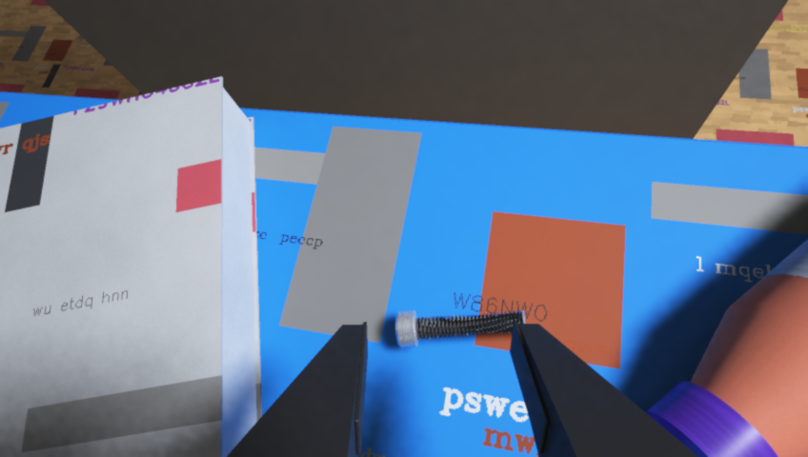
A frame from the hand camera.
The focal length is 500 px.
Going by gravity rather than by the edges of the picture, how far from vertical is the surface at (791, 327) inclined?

54 deg

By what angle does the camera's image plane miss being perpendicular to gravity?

24 deg

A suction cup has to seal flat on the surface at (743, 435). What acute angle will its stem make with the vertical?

1 deg

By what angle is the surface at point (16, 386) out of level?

0 deg

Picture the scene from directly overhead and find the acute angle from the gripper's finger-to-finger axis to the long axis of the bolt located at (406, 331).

2 deg

